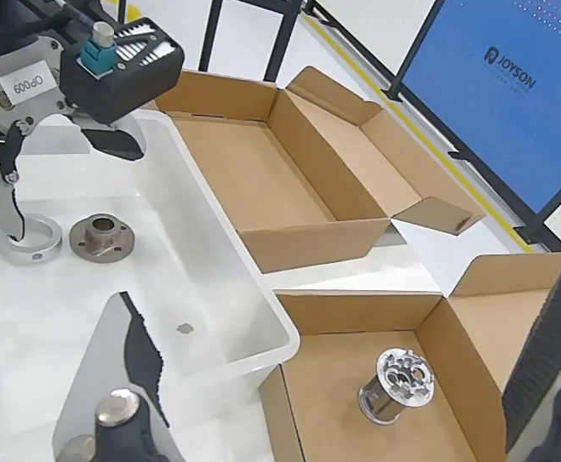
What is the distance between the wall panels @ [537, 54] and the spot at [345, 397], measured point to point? The real-world distance between the wall panels @ [537, 54] and the spot at [345, 397] is approximately 215.9 cm.
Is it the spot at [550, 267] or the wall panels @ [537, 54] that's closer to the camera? For the spot at [550, 267] versus the wall panels @ [537, 54], closer to the camera is the spot at [550, 267].
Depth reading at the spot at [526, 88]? The camera is separated from the spot at [526, 88] by 188.1 cm.
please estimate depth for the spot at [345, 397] From the lens, the spot at [345, 397] is about 36.2 cm away.
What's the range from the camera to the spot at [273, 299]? The spot at [273, 299] is at a depth of 30.9 cm.
